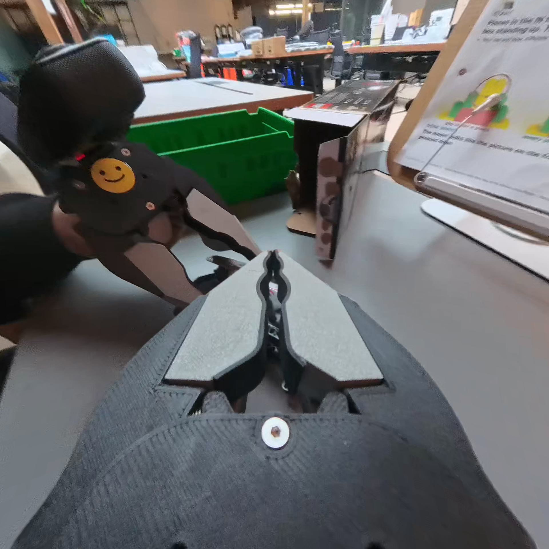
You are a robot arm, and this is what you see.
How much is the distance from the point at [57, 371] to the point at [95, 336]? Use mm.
39 millimetres
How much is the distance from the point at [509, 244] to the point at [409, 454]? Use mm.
375 millimetres
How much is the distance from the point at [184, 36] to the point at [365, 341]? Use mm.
6595 millimetres
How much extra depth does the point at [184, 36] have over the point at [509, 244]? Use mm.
4153 millimetres
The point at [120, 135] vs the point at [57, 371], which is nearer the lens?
the point at [120, 135]
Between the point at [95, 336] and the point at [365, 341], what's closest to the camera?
the point at [365, 341]
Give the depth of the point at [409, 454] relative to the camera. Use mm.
47 millimetres
